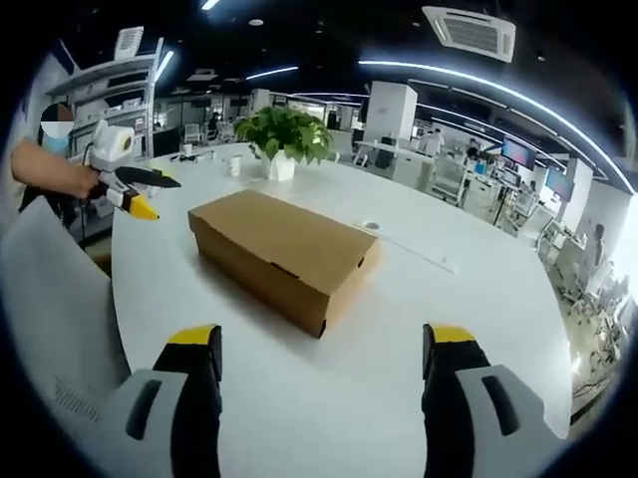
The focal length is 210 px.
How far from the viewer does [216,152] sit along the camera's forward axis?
4.272 ft

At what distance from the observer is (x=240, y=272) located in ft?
0.960

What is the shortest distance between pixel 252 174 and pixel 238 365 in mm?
804

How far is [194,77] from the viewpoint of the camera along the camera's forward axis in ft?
13.088

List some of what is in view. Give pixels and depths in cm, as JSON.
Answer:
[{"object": "brown cardboard shoe box", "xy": [279, 254], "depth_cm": 25.2}, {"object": "white table", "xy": [449, 299], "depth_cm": 33.5}, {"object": "small white cup", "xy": [232, 166], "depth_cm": 79.5}, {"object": "potted green plant", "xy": [283, 139], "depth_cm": 67.6}]

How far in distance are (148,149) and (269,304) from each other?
7.342ft

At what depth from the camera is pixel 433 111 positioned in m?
4.935

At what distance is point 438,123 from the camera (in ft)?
16.676

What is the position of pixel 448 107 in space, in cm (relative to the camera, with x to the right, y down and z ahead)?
(373.0, -374.5, 439.7)

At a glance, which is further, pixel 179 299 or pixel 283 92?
pixel 283 92

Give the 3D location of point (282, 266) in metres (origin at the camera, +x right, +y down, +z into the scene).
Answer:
(-0.042, 0.035, 0.234)

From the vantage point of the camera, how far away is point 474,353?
0.062 meters

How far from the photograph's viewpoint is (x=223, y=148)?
145.0 cm

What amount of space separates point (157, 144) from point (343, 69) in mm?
4618

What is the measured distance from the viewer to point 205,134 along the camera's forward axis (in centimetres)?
480.4

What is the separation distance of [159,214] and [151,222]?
0.161 feet

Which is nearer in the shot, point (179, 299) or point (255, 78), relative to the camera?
point (179, 299)

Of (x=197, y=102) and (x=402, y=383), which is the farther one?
(x=197, y=102)
